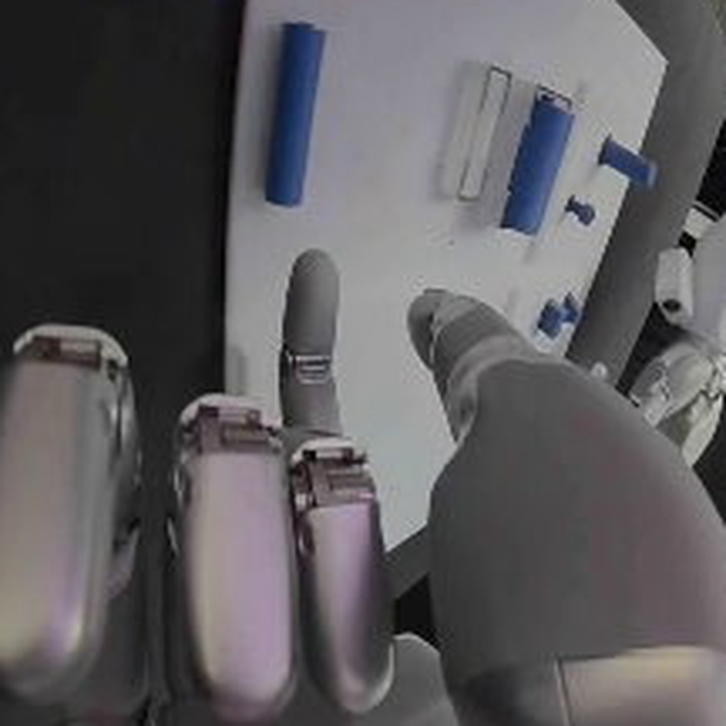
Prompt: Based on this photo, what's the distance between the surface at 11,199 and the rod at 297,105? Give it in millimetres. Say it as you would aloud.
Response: ninety-four millimetres

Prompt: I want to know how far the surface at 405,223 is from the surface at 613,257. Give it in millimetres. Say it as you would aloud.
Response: three hundred forty-three millimetres

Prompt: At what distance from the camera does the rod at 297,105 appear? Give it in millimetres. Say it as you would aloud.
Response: one hundred forty-one millimetres

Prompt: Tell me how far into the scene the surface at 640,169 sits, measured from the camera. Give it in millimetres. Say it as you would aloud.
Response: two hundred eighty-one millimetres

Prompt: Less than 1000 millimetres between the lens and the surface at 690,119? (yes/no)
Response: yes

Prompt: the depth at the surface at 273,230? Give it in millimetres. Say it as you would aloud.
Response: one hundred seventy-four millimetres

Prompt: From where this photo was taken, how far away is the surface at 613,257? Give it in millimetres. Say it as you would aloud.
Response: four hundred forty-seven millimetres

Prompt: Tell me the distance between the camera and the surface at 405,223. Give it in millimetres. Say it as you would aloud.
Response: two hundred twenty millimetres

